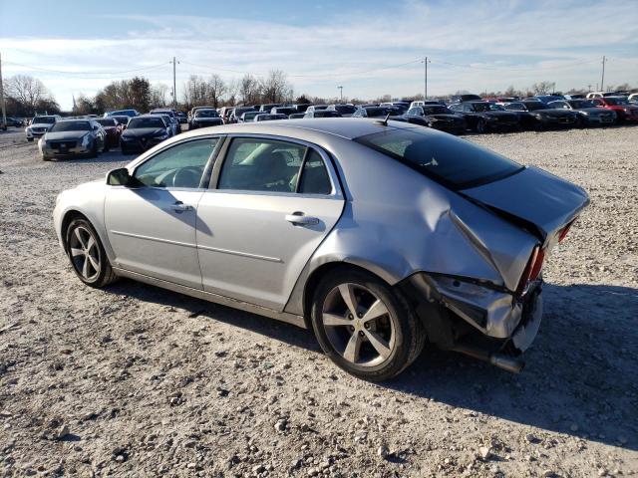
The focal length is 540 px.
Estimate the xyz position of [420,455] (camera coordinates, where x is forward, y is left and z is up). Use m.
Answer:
(2.73, -0.51, -1.10)

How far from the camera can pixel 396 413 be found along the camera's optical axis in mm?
3088

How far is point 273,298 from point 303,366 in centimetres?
51

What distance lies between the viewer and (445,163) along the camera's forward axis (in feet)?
11.6

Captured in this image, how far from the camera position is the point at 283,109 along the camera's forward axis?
1298 inches

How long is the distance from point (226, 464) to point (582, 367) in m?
2.33

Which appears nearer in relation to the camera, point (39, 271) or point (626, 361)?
point (626, 361)

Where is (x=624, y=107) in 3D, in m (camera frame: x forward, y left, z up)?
(28.61, -16.27, 7.03)

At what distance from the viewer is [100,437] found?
294 cm

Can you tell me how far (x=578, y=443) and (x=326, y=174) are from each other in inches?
82.7

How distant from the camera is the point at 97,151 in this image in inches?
786

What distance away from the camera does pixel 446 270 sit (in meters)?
2.95

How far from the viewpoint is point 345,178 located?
3416mm

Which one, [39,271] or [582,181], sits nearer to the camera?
[39,271]

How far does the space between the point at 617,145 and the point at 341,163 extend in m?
17.2

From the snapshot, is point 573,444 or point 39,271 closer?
point 573,444

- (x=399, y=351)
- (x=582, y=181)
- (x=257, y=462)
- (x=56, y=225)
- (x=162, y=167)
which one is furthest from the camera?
(x=582, y=181)

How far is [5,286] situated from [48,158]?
15.5 metres

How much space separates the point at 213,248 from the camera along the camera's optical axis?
3.97 metres

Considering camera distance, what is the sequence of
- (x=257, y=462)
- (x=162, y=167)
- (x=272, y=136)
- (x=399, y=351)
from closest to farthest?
1. (x=257, y=462)
2. (x=399, y=351)
3. (x=272, y=136)
4. (x=162, y=167)

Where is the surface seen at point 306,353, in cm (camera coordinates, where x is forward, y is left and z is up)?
(386, 9, -82)

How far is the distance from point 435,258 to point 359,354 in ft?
2.88

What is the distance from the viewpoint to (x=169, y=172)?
450 cm
